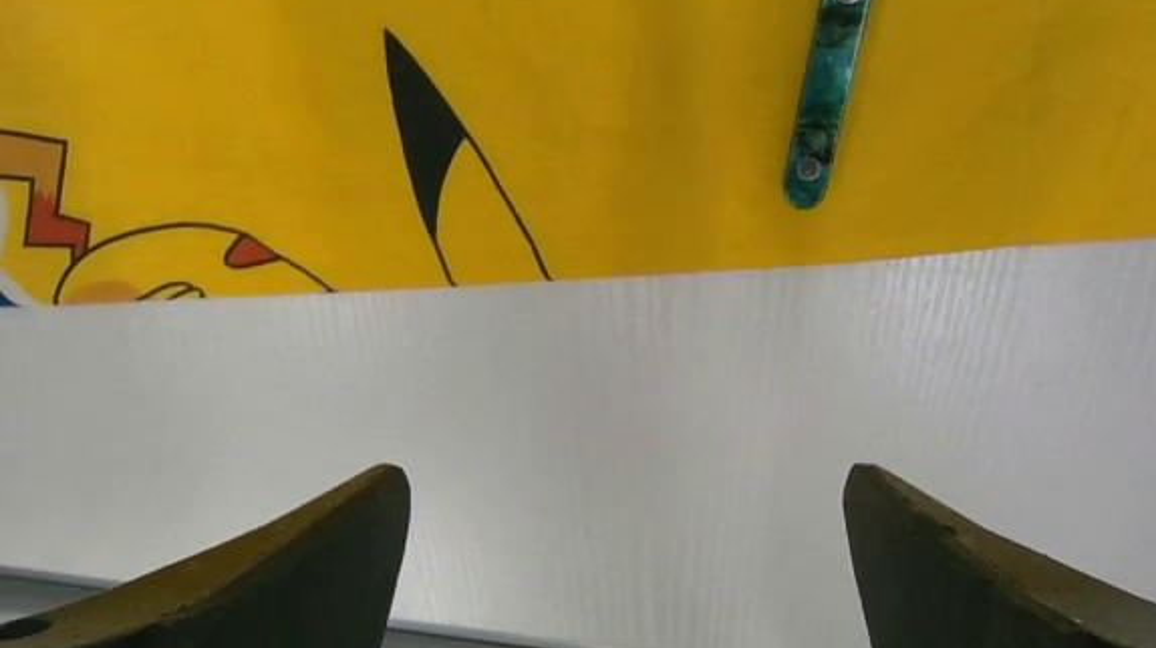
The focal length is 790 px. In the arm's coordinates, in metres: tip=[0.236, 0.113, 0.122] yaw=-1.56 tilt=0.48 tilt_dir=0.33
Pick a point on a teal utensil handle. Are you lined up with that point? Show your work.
Teal utensil handle: at (836, 41)
Where the gripper would land: (686, 291)
Gap right in the image ≈ 0.038 m
Gap up in the image ≈ 0.074 m
Image right, in the arm's axes = (cos(yaw), sin(yaw)) = (cos(-1.56), sin(-1.56)) = (0.011, -1.000)
Image up, in the arm's axes = (-sin(yaw), cos(yaw)) = (1.000, 0.011)
Move = gap right × image right + gap up × image up = 0.038 × (0.011, -1.000) + 0.074 × (1.000, 0.011) = (0.074, -0.037) m
New position = tip + move = (0.236, 0.113) + (0.074, -0.037) = (0.310, 0.076) m
Length of the move = √(0.074² + (-0.037)²) = 0.083 m
Lined up (within 0.02 m)? 0.083 ≥ 0.02, so no
